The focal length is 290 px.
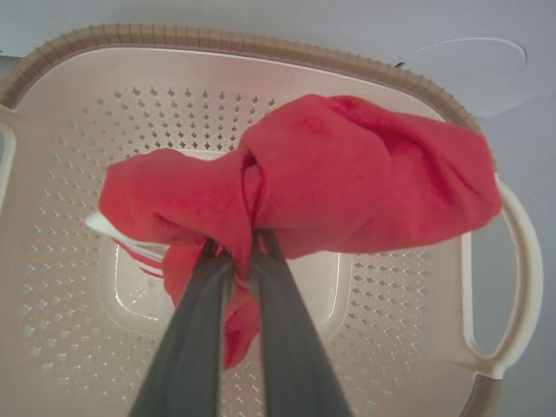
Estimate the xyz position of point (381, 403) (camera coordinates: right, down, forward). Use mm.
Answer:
(71, 135, 203)

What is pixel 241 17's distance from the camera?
203mm

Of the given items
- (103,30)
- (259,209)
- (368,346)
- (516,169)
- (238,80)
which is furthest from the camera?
(516,169)

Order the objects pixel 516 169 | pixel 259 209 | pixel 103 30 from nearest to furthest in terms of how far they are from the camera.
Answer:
pixel 259 209 → pixel 103 30 → pixel 516 169

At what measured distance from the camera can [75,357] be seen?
0.183 m

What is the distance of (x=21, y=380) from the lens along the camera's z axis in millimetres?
140

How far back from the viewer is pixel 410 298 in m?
0.237

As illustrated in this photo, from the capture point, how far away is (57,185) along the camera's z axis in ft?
0.606

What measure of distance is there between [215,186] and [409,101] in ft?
0.544

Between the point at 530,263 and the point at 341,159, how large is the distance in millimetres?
139

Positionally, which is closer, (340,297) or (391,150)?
(391,150)

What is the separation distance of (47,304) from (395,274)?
10.71 inches

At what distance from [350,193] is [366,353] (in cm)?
21.1

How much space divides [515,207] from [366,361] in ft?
0.532

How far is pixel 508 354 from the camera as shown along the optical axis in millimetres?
165

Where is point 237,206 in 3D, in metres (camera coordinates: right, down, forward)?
(-0.013, -0.001, 0.089)

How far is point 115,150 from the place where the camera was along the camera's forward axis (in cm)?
23.4

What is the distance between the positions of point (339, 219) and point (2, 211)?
0.601ft

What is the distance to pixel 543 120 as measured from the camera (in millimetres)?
407

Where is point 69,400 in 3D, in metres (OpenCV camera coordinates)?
(-0.121, 0.113, 0.152)

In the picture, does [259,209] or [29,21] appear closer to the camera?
[259,209]

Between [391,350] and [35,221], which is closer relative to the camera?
[35,221]

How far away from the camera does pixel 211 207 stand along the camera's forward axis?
88 millimetres
